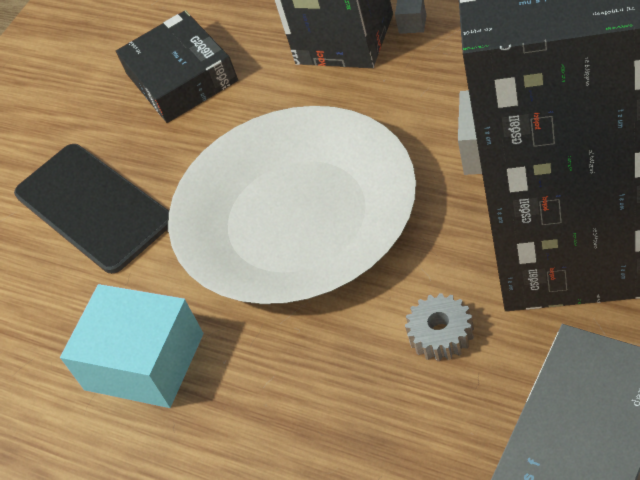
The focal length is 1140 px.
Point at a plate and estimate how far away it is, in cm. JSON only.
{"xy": [291, 204], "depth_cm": 87.4}
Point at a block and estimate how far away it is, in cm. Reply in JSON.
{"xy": [133, 345], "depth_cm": 77.3}
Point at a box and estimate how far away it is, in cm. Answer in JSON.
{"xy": [177, 66], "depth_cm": 96.2}
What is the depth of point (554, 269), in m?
0.737
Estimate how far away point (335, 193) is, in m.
0.871
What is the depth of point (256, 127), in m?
0.909
